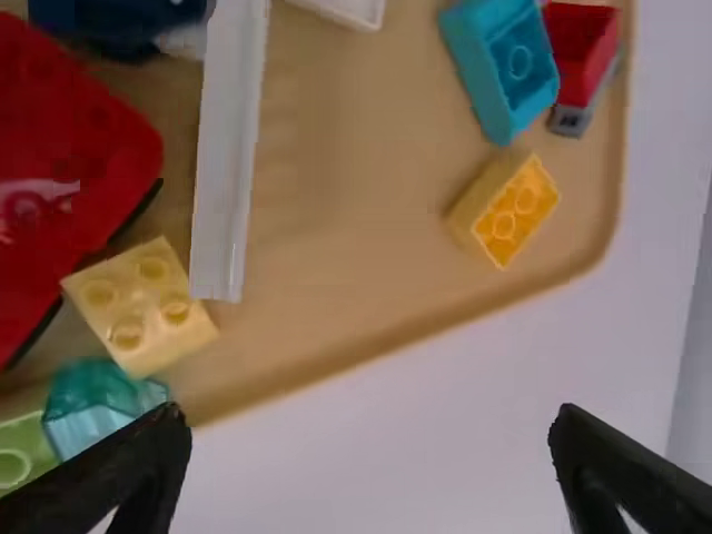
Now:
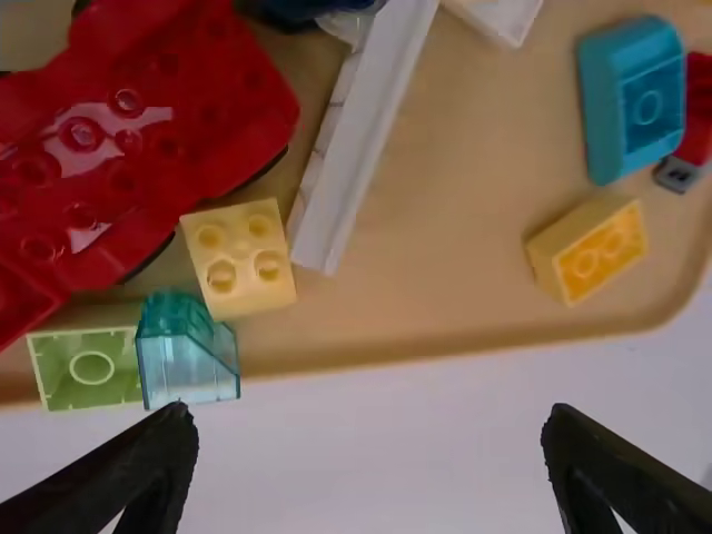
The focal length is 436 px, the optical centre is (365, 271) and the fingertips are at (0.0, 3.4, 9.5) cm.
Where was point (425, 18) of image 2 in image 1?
[260, 16]
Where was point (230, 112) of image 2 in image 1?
[84, 158]
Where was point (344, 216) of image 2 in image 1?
[232, 236]
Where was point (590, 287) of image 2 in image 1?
[516, 247]
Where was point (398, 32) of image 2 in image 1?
[236, 36]
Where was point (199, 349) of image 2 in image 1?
[121, 415]
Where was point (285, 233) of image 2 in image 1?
[186, 269]
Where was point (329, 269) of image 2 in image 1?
[235, 296]
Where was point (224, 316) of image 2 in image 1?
[145, 372]
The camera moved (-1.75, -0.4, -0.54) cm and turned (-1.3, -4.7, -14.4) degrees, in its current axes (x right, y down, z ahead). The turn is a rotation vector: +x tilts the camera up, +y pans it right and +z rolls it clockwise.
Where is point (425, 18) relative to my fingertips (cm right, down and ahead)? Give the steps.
In image 1: (260, 16)
Lens distortion: small
Without the rotation = (260, 16) rotated by (1.3, 4.7, 14.4) degrees = (363, -8)
Parallax in x = 363 - 425 = -62 px
Pixels from centre = 363 - 365 = -2 px
Depth = (focal length * move right - pixels from centre * move ahead) / parallax = (436 * (-1.75) - (-2) * (-0.54)) / (-62) = (-763 - 1.08) / (-62) = -764.08 / (-62) = 12.3 cm
Right of the camera = (x - centre x) * depth / focal length = (425 - 365) * 12.3 / 436 = 1.7 cm
Down from the camera = (y - centre y) * depth / focal length = (18 - 271) * 12.3 / 436 = -7.1 cm
Offset = (right, down, depth) - fingertips = (1.7, -7.1, 12.3) - (0.0, 3.4, 9.5) = (1.7, -10.5, 2.8) cm
Between the fingers? no
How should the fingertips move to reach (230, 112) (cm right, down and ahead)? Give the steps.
In image 1: (84, 158)
Lens distortion: small
Without the rotation = (84, 158) rotated by (1.3, 4.7, 14.4) degrees = (166, 93)
Parallax in x = 166 - 230 = -64 px
Pixels from centre = 166 - 365 = -199 px
Depth = (focal length * move right - pixels from centre * move ahead) / parallax = (436 * (-1.75) - (-199) * (-0.54)) / (-64) = (-763 - 107.46) / (-64) = -870.46 / (-64) = 13.6 cm
Right of the camera = (x - centre x) * depth / focal length = (230 - 365) * 13.6 / 436 = -4.2 cm
Down from the camera = (y - centre y) * depth / focal length = (112 - 271) * 13.6 / 436 = -5.0 cm
Offset = (right, down, depth) - fingertips = (-4.2, -5.0, 13.6) - (0.0, 3.4, 9.5) = (-4.2, -8.4, 4.1) cm
Between the fingers? no
